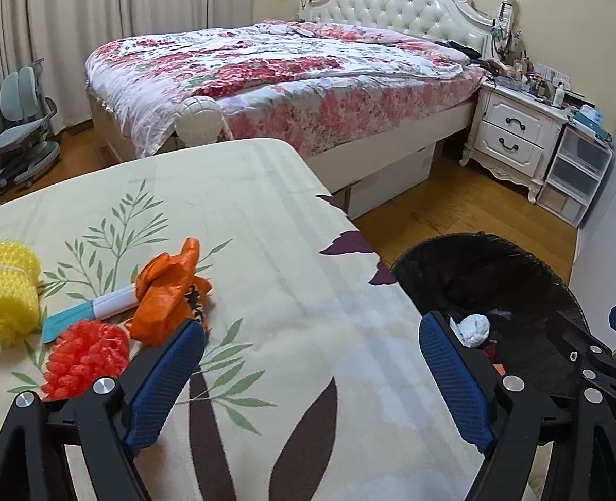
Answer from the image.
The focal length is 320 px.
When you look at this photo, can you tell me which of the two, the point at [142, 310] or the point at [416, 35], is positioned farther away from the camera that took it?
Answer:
The point at [416, 35].
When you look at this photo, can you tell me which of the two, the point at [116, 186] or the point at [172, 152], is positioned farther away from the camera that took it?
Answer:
The point at [172, 152].
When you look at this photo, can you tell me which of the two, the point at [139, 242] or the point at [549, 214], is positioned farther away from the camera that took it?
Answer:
The point at [549, 214].
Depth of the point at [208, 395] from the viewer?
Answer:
Around 154 millimetres.
